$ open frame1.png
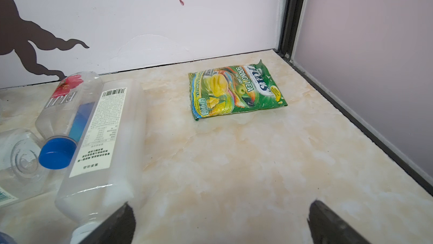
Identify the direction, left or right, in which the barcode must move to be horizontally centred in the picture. right
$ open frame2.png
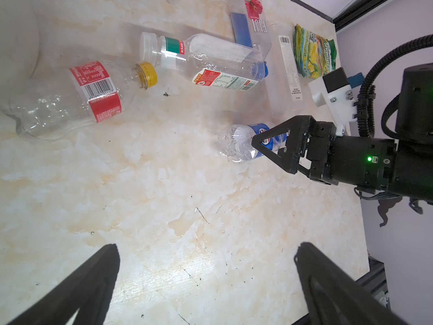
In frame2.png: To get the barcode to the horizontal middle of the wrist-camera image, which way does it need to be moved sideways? right
